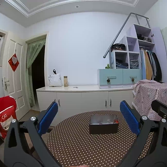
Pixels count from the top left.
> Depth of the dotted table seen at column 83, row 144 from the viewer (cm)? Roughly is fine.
The depth is 27 centimeters.
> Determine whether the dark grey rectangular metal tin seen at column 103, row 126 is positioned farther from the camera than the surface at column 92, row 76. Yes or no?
No.
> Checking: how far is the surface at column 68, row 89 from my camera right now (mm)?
Looks like 1171 millimeters.
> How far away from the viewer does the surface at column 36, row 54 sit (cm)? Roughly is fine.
It's about 173 centimeters away.
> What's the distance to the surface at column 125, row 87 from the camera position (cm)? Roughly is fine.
I'd say 105 centimeters.
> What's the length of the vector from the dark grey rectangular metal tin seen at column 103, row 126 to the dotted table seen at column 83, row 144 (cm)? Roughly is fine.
Close to 12 centimeters.
